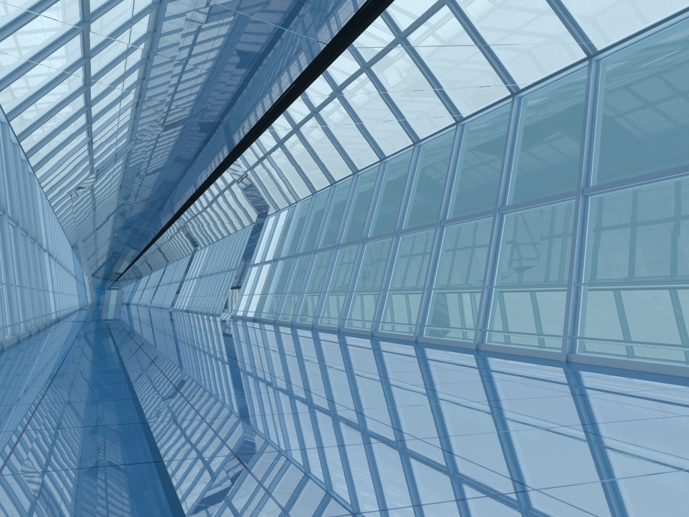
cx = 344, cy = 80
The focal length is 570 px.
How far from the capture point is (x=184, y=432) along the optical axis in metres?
3.22

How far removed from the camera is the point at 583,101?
169ft

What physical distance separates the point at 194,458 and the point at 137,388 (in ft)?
8.30

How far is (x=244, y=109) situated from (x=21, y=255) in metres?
6.88

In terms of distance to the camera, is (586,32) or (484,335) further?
(484,335)

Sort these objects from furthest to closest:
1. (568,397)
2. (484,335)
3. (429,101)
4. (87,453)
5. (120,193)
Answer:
(120,193), (429,101), (484,335), (568,397), (87,453)

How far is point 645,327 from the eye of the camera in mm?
44874

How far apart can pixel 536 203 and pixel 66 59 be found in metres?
7.78

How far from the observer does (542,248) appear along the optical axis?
43.5 m

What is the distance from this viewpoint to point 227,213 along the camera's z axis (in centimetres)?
2282

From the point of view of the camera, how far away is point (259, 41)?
23.2 ft

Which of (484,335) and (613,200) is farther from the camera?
(613,200)

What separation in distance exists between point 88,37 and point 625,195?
50.4 metres

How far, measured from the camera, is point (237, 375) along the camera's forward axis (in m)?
5.67

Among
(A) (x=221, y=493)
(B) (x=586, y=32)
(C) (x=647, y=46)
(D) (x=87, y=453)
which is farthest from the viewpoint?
(C) (x=647, y=46)

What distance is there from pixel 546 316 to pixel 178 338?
37.2 meters

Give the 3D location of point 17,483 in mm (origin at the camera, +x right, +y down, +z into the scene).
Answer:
(-1332, 1636, 2319)

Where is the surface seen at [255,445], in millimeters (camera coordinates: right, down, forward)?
(-462, 1887, 2951)

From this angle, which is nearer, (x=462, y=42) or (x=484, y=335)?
(x=462, y=42)

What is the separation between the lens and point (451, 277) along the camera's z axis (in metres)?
37.5

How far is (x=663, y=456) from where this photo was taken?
280 centimetres

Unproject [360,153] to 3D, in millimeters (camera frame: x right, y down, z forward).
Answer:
(403, 1857, 14517)

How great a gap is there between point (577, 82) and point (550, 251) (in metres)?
16.4
